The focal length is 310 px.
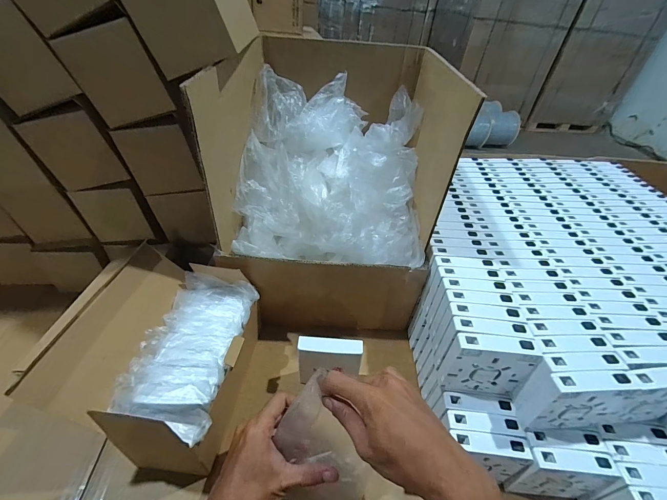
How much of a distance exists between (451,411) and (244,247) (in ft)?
1.096

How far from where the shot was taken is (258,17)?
2241mm

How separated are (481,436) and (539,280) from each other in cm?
21.1

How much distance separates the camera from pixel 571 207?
22.19 inches

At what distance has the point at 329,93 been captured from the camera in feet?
1.724

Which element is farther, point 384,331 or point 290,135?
point 384,331

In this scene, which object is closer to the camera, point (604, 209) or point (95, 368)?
point (95, 368)

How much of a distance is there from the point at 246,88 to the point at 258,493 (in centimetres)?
50.4

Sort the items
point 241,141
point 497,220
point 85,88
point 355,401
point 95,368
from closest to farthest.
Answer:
point 355,401 → point 95,368 → point 85,88 → point 241,141 → point 497,220

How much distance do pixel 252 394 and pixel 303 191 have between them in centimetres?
30.5

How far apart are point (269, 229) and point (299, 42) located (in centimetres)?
31.9

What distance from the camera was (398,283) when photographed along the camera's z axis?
1.517ft

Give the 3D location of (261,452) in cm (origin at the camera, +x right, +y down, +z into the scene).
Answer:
(-7.4, 20.7, 31.8)

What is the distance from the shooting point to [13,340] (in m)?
0.469

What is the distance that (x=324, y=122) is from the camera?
1.637 feet

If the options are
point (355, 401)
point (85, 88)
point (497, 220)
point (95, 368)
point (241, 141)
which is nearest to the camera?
point (355, 401)

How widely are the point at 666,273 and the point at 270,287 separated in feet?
1.883

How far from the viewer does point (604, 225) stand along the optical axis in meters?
0.531

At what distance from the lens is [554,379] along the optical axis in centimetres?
30.7

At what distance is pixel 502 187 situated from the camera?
0.599m

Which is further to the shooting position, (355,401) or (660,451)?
(660,451)

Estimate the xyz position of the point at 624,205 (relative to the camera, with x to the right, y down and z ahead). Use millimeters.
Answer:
(543, -83, 581)

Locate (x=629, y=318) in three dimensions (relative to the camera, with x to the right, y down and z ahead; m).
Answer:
(0.355, 0.083, 0.373)
